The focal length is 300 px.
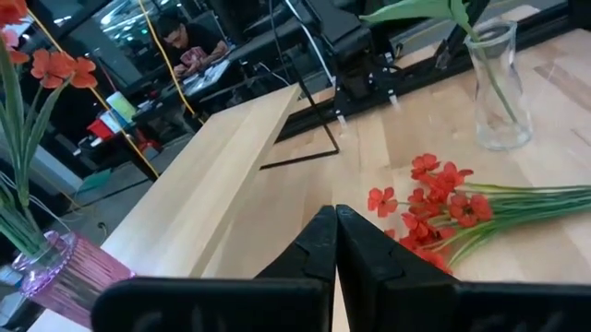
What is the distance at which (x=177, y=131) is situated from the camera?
12.249 ft

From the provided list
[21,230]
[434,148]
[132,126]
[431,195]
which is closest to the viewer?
[21,230]

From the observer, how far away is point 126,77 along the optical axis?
3.502m

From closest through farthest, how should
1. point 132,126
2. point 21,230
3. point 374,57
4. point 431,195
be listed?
point 21,230 < point 431,195 < point 374,57 < point 132,126

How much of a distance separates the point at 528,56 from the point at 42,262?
678mm

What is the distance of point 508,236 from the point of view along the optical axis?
0.960 ft

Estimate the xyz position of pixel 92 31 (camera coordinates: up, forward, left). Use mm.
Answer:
(1532, 3294, 2290)

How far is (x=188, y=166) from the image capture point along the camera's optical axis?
1.401 ft

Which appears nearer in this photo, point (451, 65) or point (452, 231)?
point (452, 231)

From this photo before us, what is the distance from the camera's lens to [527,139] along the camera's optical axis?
0.364 metres

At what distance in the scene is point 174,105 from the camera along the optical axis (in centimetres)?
198.8

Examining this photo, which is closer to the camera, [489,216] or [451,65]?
[489,216]

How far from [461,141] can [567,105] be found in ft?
0.418

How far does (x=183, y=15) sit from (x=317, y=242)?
128.08 inches

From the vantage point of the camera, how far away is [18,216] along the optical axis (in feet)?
0.717

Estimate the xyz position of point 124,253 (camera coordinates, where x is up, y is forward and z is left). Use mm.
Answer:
(-92, 325, 191)

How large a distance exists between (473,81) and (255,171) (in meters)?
0.414

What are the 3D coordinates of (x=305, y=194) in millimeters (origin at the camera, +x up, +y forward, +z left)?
(-42, 499, -12)

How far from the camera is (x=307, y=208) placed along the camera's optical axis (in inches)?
18.37

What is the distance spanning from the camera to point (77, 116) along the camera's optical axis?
366.7cm

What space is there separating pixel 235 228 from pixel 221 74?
1.577 meters

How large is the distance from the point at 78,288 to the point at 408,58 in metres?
0.685

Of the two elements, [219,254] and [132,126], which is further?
[132,126]
